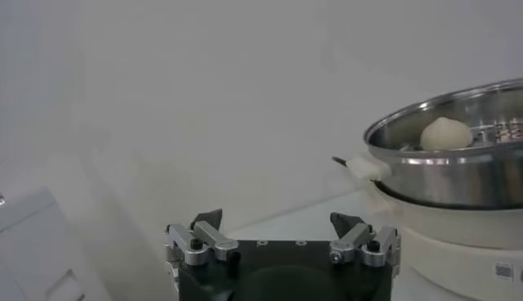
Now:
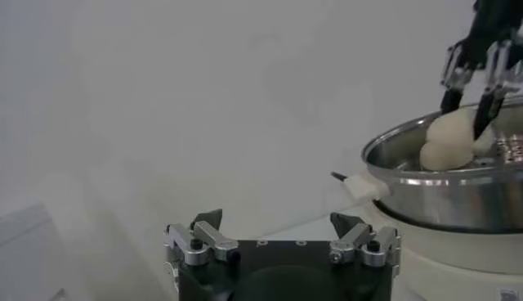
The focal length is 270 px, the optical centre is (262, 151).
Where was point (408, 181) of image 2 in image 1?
[409, 160]
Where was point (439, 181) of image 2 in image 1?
[439, 160]
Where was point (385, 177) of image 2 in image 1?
[386, 158]
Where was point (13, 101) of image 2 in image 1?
[14, 87]
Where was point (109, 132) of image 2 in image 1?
[111, 117]
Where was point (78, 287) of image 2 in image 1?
[84, 270]
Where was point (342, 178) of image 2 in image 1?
[343, 162]
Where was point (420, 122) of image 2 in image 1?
[422, 106]
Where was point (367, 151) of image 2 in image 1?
[369, 134]
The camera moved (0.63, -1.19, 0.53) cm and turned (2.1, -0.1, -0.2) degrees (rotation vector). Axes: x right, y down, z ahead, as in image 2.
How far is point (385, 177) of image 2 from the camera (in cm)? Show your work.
Same point in image 1: (386, 158)
Lens distortion: small
Without the rotation = (386, 158) rotated by (-2.1, 0.1, 0.2) degrees = (387, 168)
Parallax in y = 168 - 177 = -9 px, too small to triangulate
Depth by eye ≈ 36.4 cm
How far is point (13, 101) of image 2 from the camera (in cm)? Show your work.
Same point in image 1: (14, 87)
Lens distortion: small
Without the rotation = (14, 87) rotated by (-2.1, 0.1, 0.2) degrees = (17, 97)
Parallax in x = 17 - 13 = 4 px, too small to triangulate
Depth by eye ≈ 63.7 cm
